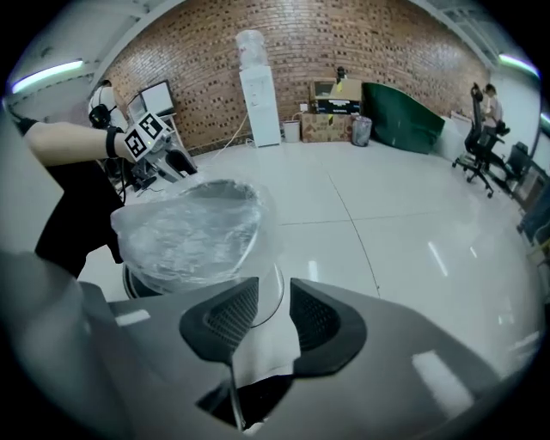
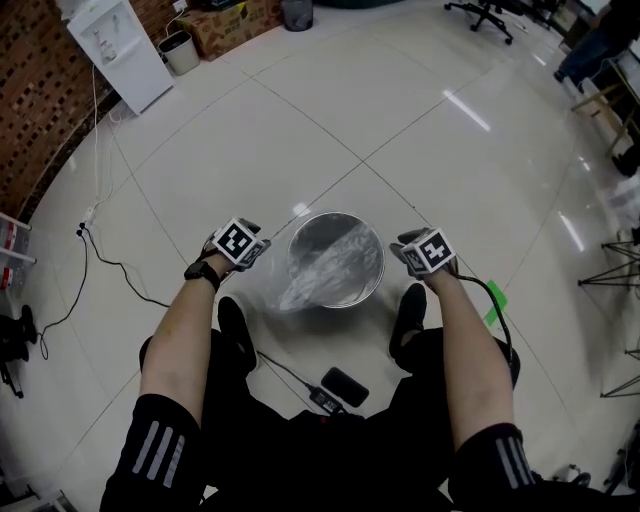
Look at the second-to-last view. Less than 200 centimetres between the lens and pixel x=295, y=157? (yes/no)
Yes.
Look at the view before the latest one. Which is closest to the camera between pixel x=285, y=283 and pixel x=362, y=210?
Pixel x=285, y=283.
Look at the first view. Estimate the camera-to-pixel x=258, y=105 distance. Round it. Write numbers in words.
One hundred eight centimetres.
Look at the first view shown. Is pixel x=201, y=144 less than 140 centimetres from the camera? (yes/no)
No.
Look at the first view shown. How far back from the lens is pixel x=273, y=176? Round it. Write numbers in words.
Eighty-five centimetres.
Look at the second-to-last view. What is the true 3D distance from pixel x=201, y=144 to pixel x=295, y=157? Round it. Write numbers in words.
One hundred sixty-three centimetres.
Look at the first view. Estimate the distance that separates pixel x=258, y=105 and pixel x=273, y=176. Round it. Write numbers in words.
Ninety-one centimetres.
